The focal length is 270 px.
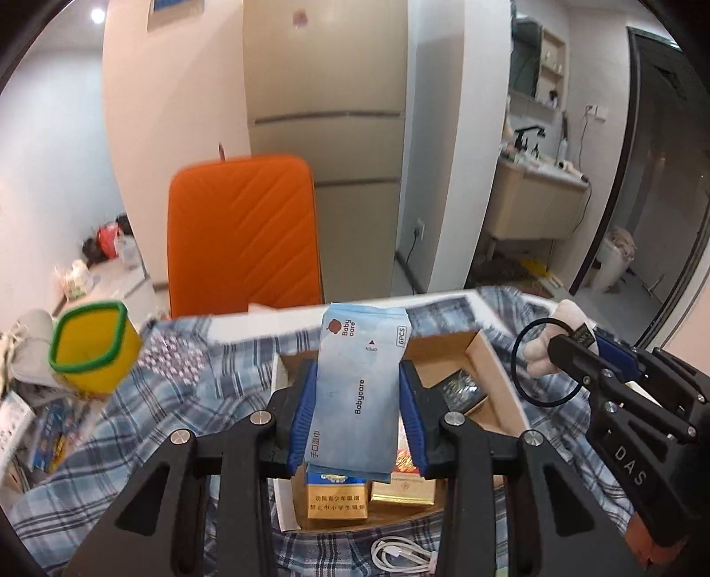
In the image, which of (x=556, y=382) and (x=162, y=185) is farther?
(x=162, y=185)

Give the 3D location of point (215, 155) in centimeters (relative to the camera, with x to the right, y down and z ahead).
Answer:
(-69.1, -70.8, 110.9)

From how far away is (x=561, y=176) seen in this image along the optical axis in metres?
1.05

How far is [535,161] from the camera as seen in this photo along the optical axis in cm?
120.7

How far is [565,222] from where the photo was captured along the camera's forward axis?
126.1 cm

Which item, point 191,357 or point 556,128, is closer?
point 191,357

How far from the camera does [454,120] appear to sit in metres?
0.87

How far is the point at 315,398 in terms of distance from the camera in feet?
0.37

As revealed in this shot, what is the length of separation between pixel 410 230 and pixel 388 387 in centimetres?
148.5

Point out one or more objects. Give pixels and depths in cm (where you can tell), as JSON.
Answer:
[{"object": "floor", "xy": [111, 278]}, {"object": "wipes pack", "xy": [360, 391], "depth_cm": 11.3}]

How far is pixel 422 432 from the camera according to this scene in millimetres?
73

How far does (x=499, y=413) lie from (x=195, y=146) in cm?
152.3

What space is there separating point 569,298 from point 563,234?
0.51 meters

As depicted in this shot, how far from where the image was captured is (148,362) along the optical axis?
259 mm

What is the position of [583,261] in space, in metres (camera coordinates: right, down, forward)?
(1.601, -0.245, 1.388)

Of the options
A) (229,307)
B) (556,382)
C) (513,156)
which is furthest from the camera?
(513,156)

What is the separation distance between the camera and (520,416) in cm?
21.8

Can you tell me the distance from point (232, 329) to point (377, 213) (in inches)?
29.98
